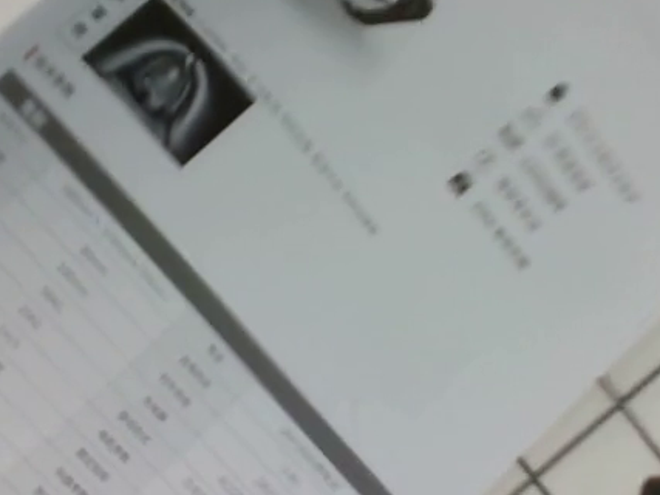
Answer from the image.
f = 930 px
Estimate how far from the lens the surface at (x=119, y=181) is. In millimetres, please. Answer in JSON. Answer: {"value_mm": 301}
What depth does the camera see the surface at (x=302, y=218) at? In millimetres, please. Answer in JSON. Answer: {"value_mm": 311}
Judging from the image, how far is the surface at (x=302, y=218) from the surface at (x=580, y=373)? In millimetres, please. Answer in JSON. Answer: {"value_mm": 116}
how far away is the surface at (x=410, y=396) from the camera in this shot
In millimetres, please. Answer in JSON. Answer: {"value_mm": 317}
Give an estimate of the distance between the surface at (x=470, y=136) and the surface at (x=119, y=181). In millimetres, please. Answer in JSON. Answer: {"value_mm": 120}
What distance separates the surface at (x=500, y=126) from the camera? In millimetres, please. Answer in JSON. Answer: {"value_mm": 327}
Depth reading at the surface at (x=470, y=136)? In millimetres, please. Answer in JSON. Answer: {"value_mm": 325}
